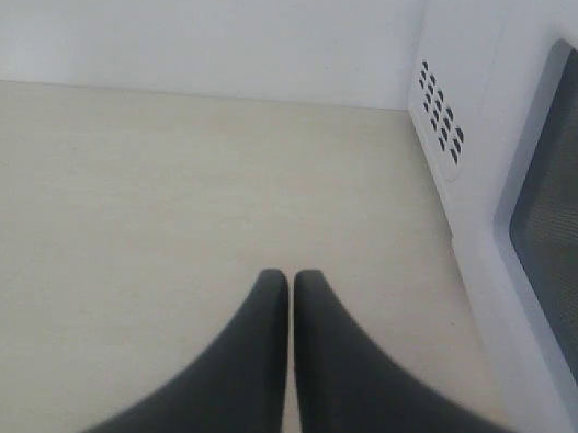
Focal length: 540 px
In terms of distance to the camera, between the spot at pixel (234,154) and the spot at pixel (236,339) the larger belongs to the spot at pixel (234,154).
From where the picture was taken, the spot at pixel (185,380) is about 7.2 cm away.
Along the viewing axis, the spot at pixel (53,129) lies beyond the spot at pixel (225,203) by 10.0 cm.
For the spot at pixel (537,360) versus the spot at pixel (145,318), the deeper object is the spot at pixel (145,318).
